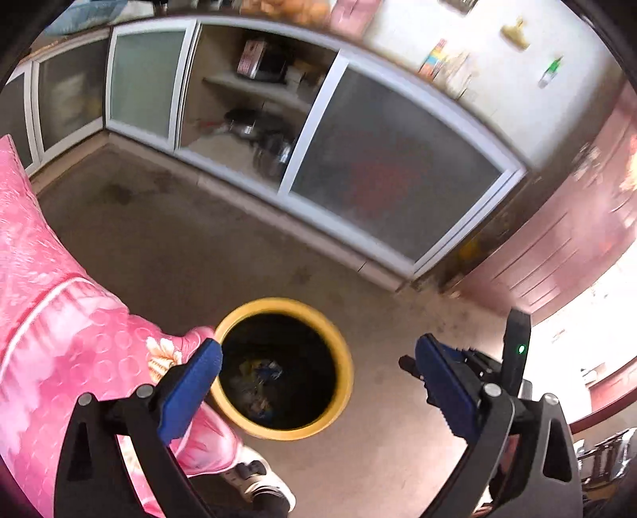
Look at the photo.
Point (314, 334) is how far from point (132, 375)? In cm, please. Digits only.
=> 41.0
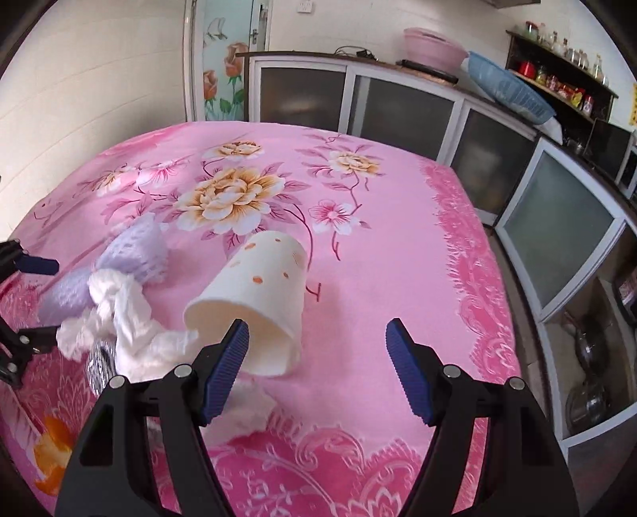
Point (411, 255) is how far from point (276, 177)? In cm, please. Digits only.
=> 20.3
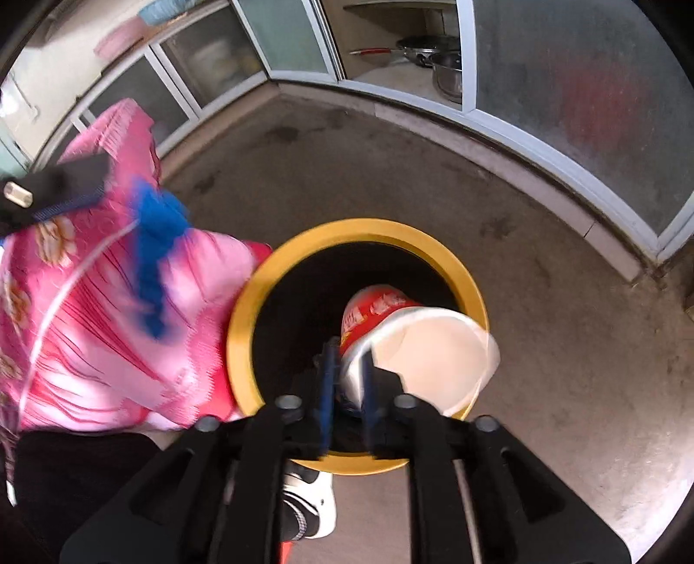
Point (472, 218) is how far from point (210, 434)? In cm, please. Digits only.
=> 65.4
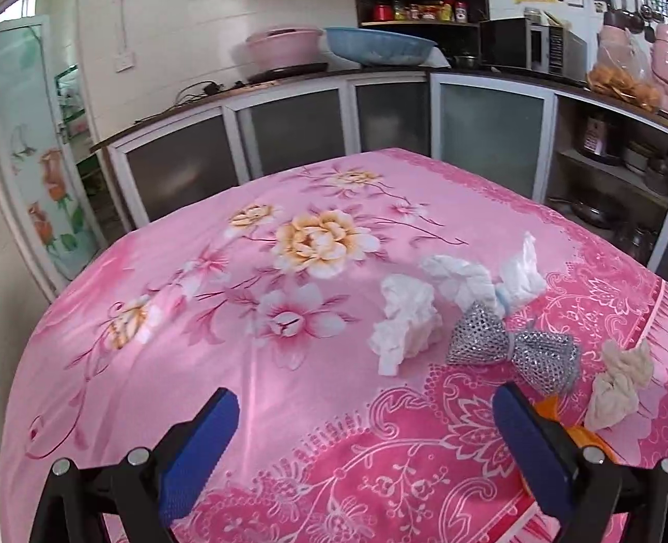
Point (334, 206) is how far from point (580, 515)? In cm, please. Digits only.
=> 46.0
